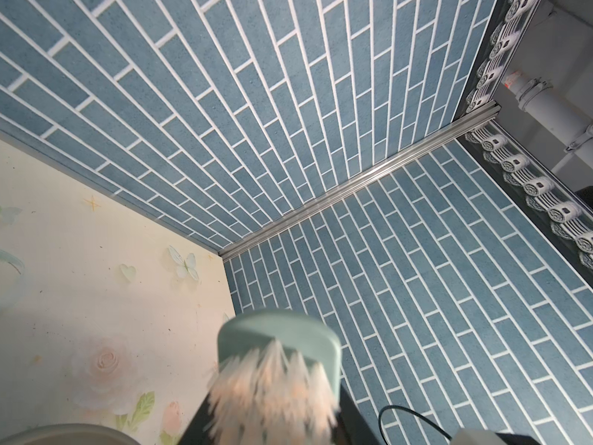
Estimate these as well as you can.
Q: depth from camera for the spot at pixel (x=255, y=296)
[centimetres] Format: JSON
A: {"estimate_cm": 79.8}
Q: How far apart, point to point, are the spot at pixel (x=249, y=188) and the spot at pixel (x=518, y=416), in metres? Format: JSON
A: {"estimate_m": 0.777}
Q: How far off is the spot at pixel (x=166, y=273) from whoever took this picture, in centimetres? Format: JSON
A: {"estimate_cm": 55.0}
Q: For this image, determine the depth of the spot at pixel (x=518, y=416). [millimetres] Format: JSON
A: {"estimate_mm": 544}
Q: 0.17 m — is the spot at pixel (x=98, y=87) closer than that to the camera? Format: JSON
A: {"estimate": false}
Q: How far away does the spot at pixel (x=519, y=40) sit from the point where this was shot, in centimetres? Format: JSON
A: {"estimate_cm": 59.8}
